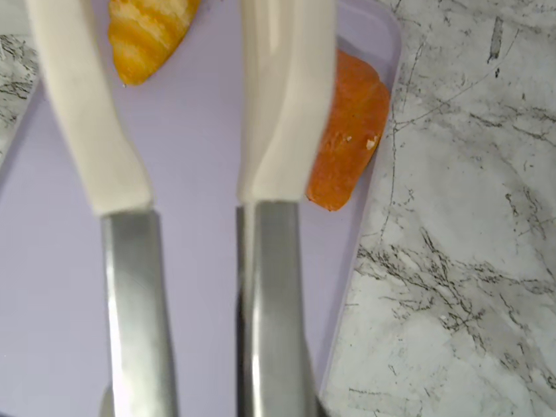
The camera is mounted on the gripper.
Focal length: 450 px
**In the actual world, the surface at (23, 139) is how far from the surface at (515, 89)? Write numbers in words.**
Four hundred twenty-one millimetres

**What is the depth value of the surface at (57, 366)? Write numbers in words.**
Three hundred six millimetres

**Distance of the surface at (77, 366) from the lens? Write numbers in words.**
Three hundred nine millimetres

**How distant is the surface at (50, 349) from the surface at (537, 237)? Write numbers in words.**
Three hundred ninety-four millimetres

